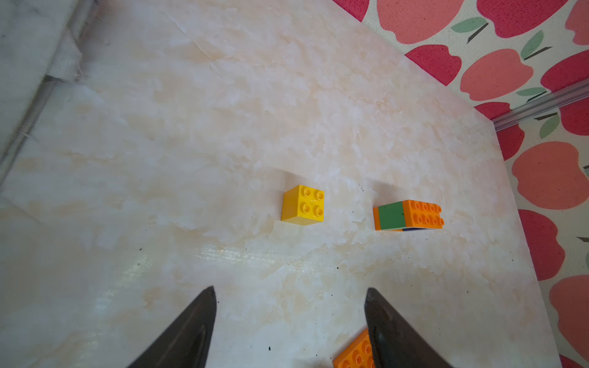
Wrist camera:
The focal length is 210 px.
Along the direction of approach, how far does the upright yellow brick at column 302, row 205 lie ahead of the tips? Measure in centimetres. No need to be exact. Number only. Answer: 11
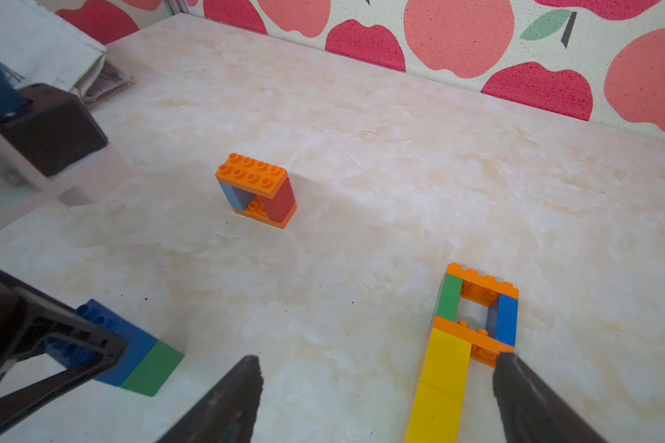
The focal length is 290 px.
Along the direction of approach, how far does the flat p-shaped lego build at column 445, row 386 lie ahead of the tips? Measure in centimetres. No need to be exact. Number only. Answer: 7
